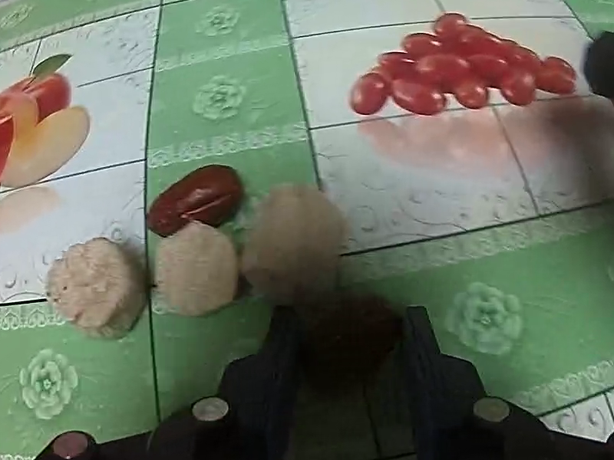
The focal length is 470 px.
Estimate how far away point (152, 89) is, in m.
0.17
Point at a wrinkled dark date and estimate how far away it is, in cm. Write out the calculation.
Pixel: (208, 196)
Opposite edges: (154, 232), (238, 176)
Size in the image = √((238 - 154)² + (232 - 176)²) = 101 px
Actual size ≈ 3.1 cm
Depth = focal length × actual size / size in the image = 470 × 3.1 / 101 = 14.4 cm
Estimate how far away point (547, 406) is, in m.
0.12
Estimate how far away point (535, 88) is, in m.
0.17
